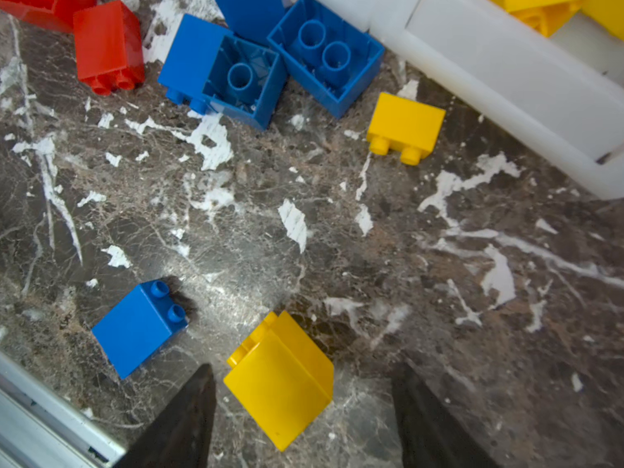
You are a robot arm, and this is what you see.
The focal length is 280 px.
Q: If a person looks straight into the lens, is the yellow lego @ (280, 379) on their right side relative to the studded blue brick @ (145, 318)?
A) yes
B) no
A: B
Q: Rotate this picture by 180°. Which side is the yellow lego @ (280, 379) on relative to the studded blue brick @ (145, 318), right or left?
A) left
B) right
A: A
